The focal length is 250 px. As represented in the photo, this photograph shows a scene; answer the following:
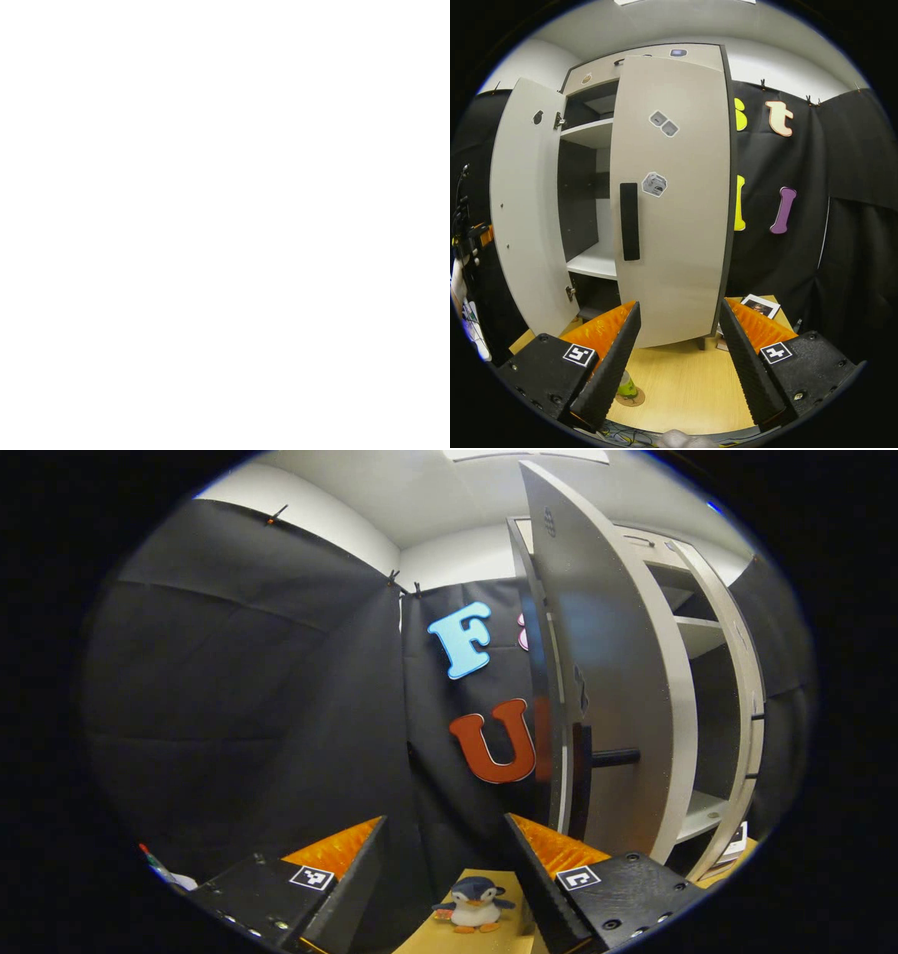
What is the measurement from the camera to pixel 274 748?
498mm

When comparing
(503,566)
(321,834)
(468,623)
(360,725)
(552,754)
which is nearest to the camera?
(552,754)

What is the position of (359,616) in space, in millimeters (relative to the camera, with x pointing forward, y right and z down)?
(766, -305, -335)

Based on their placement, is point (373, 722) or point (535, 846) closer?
point (535, 846)

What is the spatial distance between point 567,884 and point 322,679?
2.381ft

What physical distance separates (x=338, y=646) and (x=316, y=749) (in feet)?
1.145

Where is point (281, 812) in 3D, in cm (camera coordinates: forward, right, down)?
(47.8, -44.4, 32.1)

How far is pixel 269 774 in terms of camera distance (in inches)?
18.66

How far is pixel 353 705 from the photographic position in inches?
28.80

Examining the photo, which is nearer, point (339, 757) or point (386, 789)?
point (339, 757)

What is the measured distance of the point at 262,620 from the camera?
17.54 inches

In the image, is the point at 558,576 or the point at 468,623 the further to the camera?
the point at 468,623

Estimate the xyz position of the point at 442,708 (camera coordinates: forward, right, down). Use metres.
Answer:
(0.965, -0.023, 0.030)

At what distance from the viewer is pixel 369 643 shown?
82.1 cm

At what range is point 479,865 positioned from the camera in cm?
87.3

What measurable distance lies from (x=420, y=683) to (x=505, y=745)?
431 millimetres

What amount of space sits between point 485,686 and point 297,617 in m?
0.705

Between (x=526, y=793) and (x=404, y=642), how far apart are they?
85.1 cm

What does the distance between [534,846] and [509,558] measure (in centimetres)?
153.2

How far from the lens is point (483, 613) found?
948 millimetres

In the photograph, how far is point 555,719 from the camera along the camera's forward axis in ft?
1.012

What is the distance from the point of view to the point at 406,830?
84.6 centimetres

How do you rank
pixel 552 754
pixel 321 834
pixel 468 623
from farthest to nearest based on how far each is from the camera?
pixel 468 623 → pixel 321 834 → pixel 552 754
